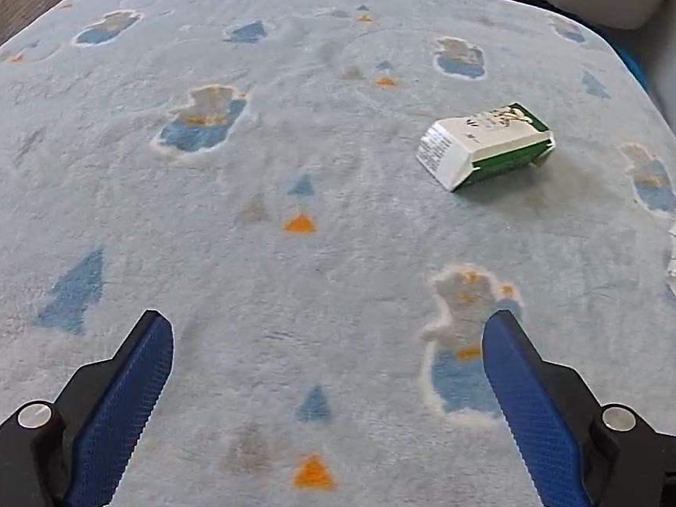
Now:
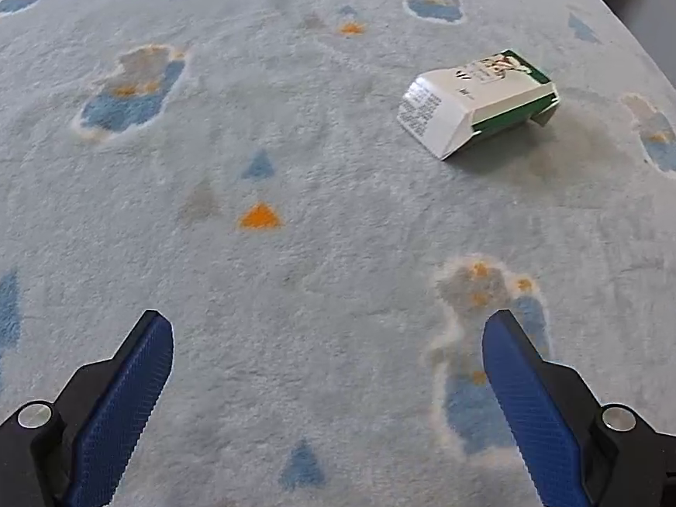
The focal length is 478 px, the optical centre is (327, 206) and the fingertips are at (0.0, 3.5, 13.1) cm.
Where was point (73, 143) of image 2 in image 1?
[152, 158]
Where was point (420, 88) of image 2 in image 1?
[435, 132]
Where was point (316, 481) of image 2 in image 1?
[324, 416]
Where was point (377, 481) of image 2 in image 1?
[371, 422]
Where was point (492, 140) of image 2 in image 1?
[495, 177]
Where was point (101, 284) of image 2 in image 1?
[172, 262]
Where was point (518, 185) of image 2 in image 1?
[512, 214]
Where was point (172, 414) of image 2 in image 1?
[220, 359]
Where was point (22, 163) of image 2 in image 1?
[108, 169]
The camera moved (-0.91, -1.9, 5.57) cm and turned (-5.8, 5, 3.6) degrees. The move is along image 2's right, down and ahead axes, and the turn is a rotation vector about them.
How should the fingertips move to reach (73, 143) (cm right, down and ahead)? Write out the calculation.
In image 1: (152, 158)
Lens distortion: too large to triangulate
Estimated depth: about 21.3 cm
Right of the camera: about -12.7 cm
Down from the camera: about -3.1 cm
From the fingertips = (right, down, depth) - fingertips = (-12.7, -3.1, 21.3) - (0.0, 3.5, 13.1) = (-12.7, -6.6, 8.2) cm
If I closed now, would that point be between the fingertips? no
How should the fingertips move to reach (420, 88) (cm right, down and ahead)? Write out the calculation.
In image 1: (435, 132)
Lens distortion: small
Corrected for the turn = (435, 132) rotated by (5.8, -5, -3.6) degrees = (387, 78)
Disparity in x = 387 - 420 = -33 px
Pixels from centre = 387 - 327 = 60 px
Depth = (focal length * move right - pixels from centre * move ahead) / disparity = (478 * (-0.91) - 60 * 5.57) / (-33) = (-434.98 - 334.2) / (-33) = -769.18 / (-33) = 23.3 cm
Right of the camera: about 4.7 cm
Down from the camera: about -5.9 cm
From the fingertips = (right, down, depth) - fingertips = (4.7, -5.9, 23.3) - (0.0, 3.5, 13.1) = (4.7, -9.4, 10.2) cm
If I closed now, would that point be between the fingertips? no
